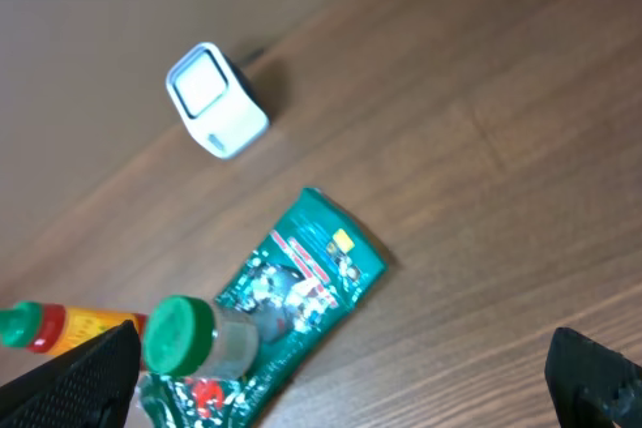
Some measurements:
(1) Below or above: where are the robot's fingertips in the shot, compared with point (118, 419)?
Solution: above
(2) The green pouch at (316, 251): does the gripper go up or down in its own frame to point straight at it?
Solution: down
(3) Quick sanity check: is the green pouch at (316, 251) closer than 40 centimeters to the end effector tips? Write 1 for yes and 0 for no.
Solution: 1
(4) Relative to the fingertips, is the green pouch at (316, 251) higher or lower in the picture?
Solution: higher
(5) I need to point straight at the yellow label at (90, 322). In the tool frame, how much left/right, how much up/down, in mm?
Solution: left: 248, down: 215
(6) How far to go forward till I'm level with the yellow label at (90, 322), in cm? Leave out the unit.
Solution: 24.6
